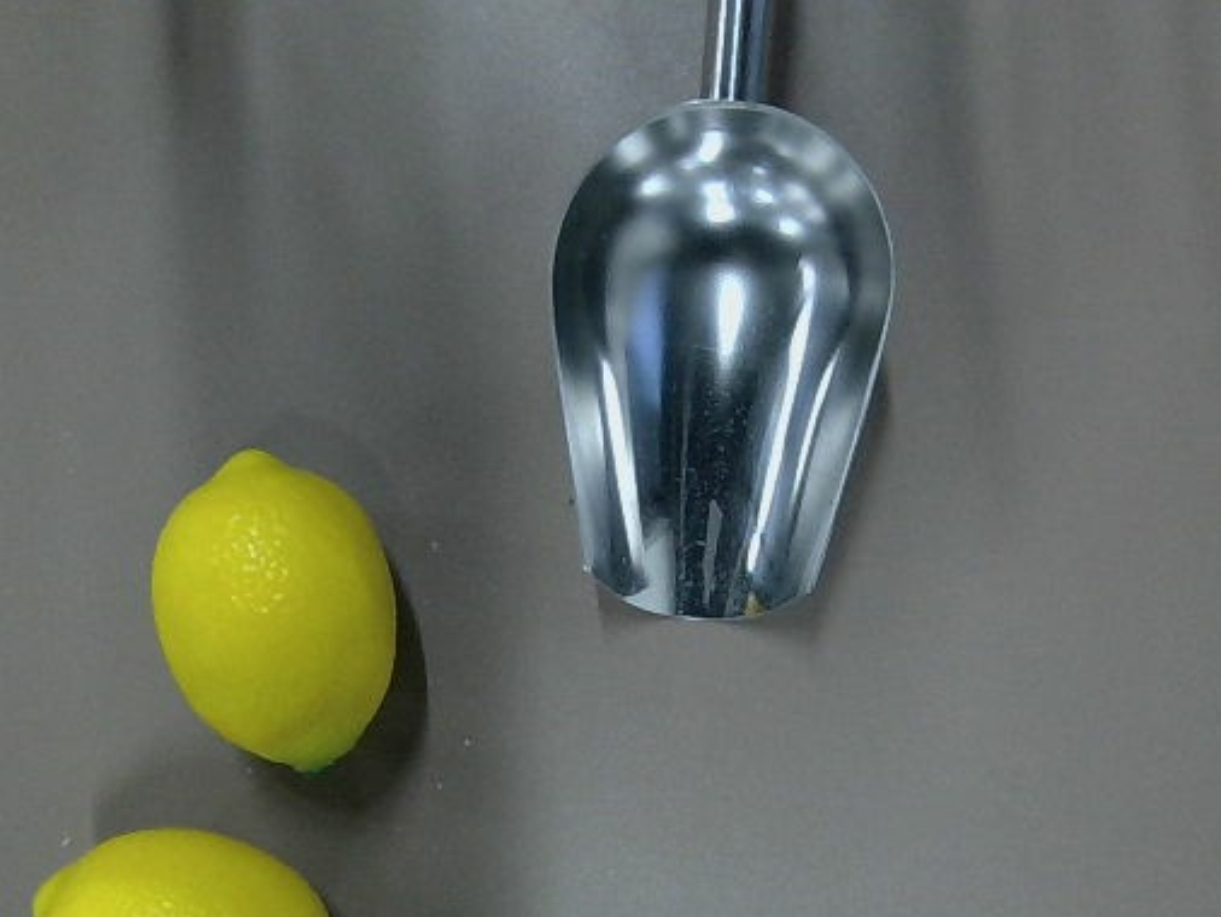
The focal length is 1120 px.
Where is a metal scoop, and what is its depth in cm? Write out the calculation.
Position in the image: (722, 252)
Edge pixels: (556, 307), (889, 307)
Apparent span = 889 − 556 = 333 px
True span ≈ 9.7 cm
Depth = focal length × true span / apparent span = 1120 × 9.7 / 333 = 32.6 cm
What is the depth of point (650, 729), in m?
0.36
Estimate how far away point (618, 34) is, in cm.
35.9
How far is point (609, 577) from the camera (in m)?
0.35
